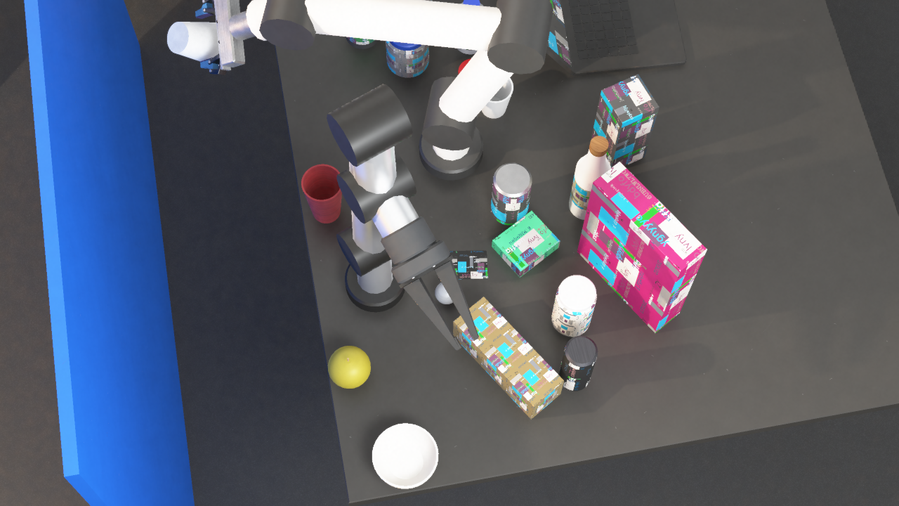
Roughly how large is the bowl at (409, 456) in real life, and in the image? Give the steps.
True size ~ 10.7 cm
Endpoints: (372, 456), (437, 456)
Size in pixels = 437 - 372 = 65 px
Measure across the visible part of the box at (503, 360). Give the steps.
True size ~ 8.2 cm
Endpoints: (489, 374), (525, 340)
Size in pixels = sqrt((525 - 489)**2 + (374 - 340)**2) = 50 px
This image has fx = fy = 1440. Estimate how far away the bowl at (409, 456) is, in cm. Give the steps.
Depth = focal length * true size / size in pixels = 1440 * 10.7 / 65 = 237.0 cm
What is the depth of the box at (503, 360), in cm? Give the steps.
Depth = focal length * true size / size in pixels = 1440 * 8.2 / 50 = 236.2 cm
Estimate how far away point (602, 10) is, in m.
2.709
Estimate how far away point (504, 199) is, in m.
2.450
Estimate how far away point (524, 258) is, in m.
2.489
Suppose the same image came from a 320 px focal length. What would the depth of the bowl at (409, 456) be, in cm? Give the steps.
Depth = focal length * true size / size in pixels = 320 * 10.7 / 65 = 52.7 cm
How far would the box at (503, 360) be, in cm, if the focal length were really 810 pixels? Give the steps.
Depth = focal length * true size / size in pixels = 810 * 8.2 / 50 = 132.8 cm
